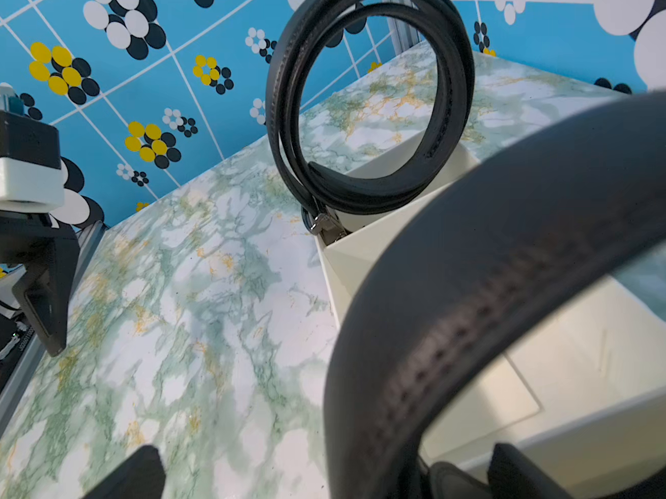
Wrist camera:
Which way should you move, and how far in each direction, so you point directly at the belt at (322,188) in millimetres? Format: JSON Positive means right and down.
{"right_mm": 3, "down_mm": -34}
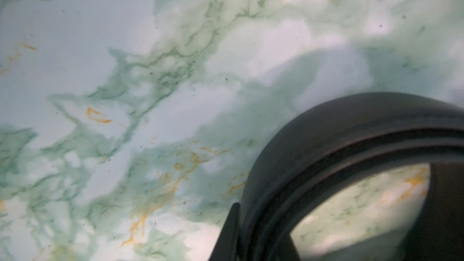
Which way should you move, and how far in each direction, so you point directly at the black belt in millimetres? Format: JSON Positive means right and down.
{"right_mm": 108, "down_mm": 13}
